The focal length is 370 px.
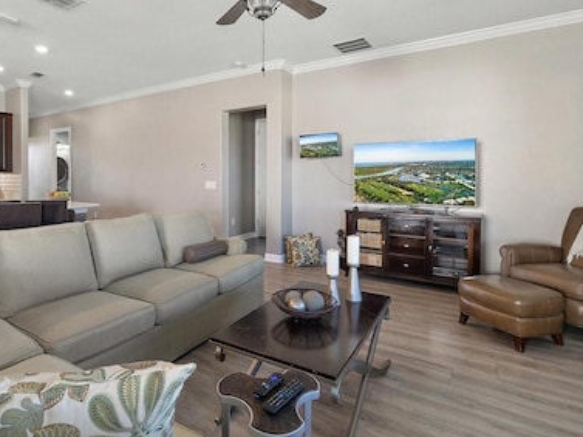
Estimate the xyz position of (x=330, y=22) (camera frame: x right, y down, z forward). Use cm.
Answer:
(37, -200, 358)

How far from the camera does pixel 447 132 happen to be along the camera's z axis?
4.30 metres

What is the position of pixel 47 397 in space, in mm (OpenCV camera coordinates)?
(-479, 345, 702)

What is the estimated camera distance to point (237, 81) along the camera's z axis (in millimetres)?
5164

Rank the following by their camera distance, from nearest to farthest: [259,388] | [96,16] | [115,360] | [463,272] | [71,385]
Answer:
[71,385]
[259,388]
[115,360]
[96,16]
[463,272]

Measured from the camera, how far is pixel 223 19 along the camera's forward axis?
2.53 meters

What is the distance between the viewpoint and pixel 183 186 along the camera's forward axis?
5896mm

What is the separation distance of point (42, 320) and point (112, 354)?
15.5 inches

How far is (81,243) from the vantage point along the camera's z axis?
7.59 ft

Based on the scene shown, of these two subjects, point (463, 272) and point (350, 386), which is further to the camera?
point (463, 272)

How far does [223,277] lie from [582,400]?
2166 mm

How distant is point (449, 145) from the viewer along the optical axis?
420 cm

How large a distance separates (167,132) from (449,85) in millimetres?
4215

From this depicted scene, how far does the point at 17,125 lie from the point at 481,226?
22.4 feet

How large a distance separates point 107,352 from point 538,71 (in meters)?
4.54

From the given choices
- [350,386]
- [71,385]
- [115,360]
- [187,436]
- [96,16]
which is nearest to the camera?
[71,385]

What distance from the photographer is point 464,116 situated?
13.8ft

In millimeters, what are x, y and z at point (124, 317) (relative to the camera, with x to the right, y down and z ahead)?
(-917, 525, 1960)

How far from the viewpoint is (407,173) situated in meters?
4.41

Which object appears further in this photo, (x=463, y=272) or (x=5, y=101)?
(x=5, y=101)

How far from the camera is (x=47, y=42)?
3.74m

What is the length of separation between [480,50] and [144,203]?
5.42m
